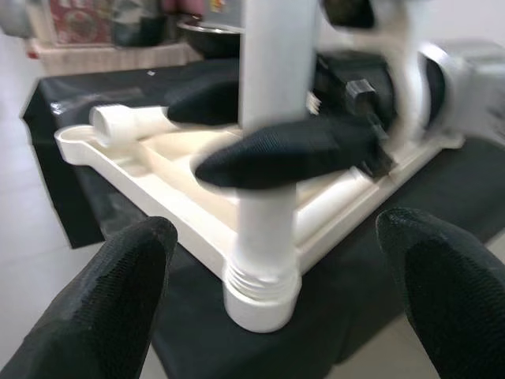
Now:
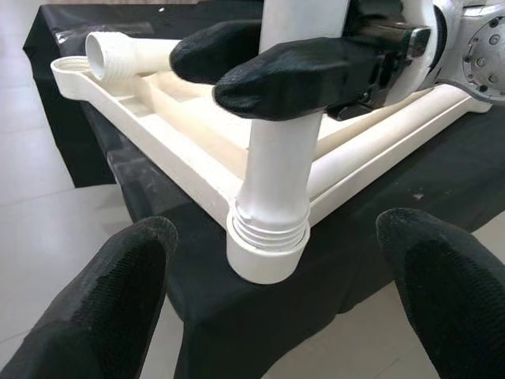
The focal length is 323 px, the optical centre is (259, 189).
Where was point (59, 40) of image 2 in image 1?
[57, 111]
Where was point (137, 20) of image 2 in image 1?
[127, 86]
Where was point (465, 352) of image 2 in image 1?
on the gripper
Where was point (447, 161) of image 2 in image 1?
[430, 202]
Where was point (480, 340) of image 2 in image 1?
on the gripper
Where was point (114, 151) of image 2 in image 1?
[110, 218]
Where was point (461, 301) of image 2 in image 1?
on the gripper
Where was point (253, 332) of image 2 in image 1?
out of view
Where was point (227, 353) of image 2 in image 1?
out of view
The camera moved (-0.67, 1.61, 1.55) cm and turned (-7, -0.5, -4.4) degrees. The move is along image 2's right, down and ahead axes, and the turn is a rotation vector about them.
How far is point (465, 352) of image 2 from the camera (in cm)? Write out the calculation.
In image 1: it moves with the camera, so can't triangulate
Estimated depth ≈ 6.4 cm
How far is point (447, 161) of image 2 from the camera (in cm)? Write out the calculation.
In image 1: (430, 202)
Lens distortion: small
With the camera's turn undone = (430, 202) rotated by (7, 0.5, 4.4) degrees = (434, 176)
Shift in y = 176 − 161 = 15 px
Pixels from centre = 176 − 189 = -13 px
Depth = (focal length × move down − pixels from centre × move ahead) / shift = (323 × 1.61 − (-13) × 1.55) / 15 = (520.03 − (-20.15)) / 15 = 540.18 / 15 = 36.0 cm
